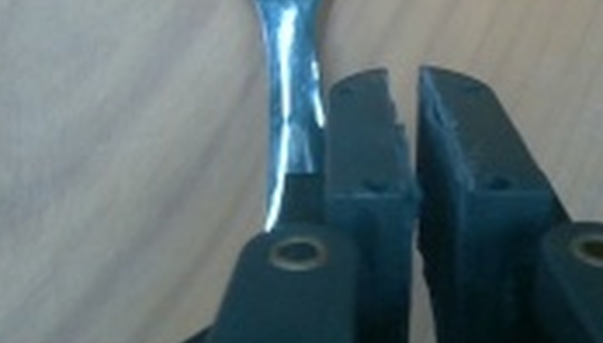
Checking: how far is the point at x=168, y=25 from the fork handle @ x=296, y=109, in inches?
That's roughly 1.3 inches.
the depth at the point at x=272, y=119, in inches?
That's 4.7 inches.
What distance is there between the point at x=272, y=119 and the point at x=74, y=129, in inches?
About 1.4 inches, straight-line.
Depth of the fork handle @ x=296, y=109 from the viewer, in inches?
The camera is 4.5 inches from the fork handle @ x=296, y=109.
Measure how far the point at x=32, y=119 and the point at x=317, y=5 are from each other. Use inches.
About 2.1 inches.
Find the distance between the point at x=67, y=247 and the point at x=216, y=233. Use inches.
approx 1.0 inches
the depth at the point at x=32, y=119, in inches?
That's 5.2 inches.
